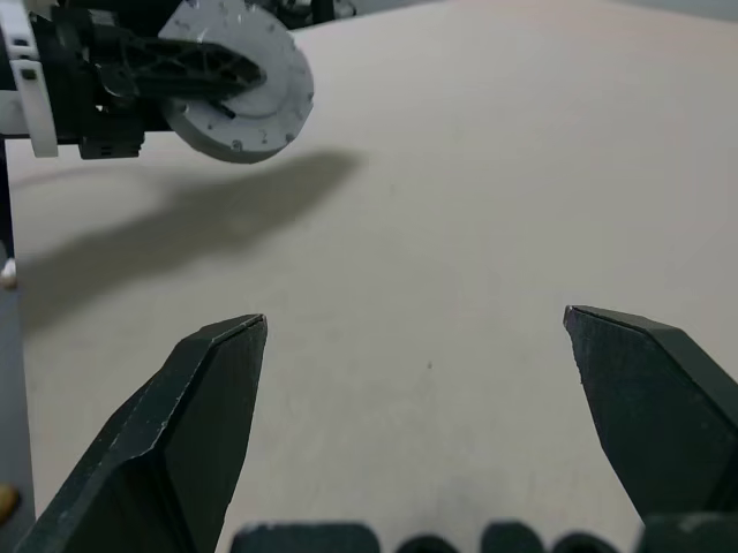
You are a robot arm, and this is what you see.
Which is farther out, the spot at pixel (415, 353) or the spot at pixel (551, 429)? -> the spot at pixel (415, 353)
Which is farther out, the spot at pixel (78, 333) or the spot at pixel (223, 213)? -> the spot at pixel (223, 213)
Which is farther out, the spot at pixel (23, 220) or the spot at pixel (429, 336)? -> the spot at pixel (23, 220)
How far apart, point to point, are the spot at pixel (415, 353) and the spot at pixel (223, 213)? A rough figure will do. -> 149 millimeters
